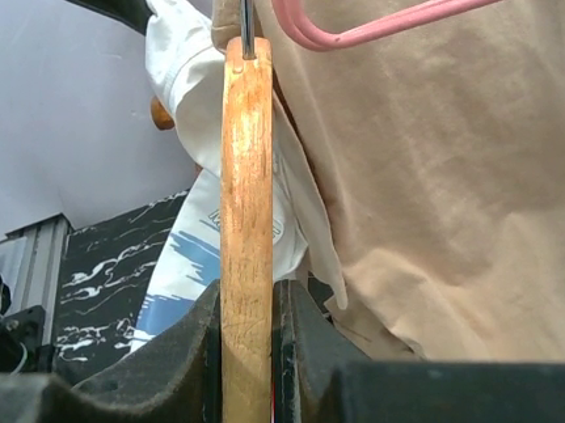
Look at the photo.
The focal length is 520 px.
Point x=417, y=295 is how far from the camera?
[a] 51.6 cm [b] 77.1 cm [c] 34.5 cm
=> [c]
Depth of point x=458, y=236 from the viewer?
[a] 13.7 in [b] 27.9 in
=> [a]
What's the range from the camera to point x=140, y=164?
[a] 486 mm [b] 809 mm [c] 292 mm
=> [b]
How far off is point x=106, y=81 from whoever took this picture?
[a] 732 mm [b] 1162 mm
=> [a]
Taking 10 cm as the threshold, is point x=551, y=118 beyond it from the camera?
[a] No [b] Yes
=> [b]
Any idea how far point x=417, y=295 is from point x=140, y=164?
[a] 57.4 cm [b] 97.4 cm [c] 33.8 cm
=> [a]
